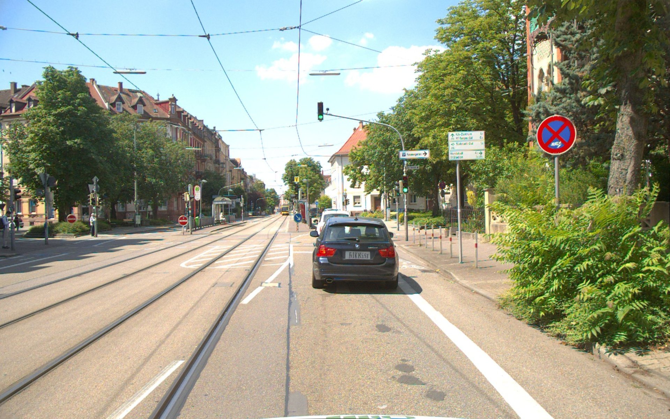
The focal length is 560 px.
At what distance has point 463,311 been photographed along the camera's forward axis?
8.96 m

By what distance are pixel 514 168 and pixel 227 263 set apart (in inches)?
479

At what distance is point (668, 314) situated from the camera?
6.40m

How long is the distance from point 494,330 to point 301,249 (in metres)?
14.9

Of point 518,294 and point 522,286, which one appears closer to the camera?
point 522,286

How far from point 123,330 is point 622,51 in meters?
7.25

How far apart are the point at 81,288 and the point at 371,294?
6.18m

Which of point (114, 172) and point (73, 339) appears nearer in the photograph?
point (73, 339)

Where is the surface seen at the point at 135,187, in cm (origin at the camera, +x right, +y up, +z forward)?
(-2205, 192, 6070)

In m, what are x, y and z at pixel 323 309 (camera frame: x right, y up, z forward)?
(-0.27, -1.57, 8.95)

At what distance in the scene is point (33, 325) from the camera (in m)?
7.90

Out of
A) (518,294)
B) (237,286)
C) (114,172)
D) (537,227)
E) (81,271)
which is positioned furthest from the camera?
(114,172)

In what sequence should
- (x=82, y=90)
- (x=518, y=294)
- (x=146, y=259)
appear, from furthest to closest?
1. (x=82, y=90)
2. (x=146, y=259)
3. (x=518, y=294)

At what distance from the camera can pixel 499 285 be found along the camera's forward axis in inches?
460

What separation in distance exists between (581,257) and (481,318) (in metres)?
1.89

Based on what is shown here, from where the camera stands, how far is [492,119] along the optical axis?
3453 centimetres

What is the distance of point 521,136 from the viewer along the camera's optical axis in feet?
121

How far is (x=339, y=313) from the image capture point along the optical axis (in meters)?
8.79

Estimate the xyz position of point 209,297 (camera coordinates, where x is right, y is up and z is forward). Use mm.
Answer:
(-2364, -1578, 10204)

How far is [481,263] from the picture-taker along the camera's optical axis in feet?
49.6

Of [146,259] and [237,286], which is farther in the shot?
[146,259]

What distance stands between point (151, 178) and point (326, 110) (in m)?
41.7

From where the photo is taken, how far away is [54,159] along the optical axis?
150 ft
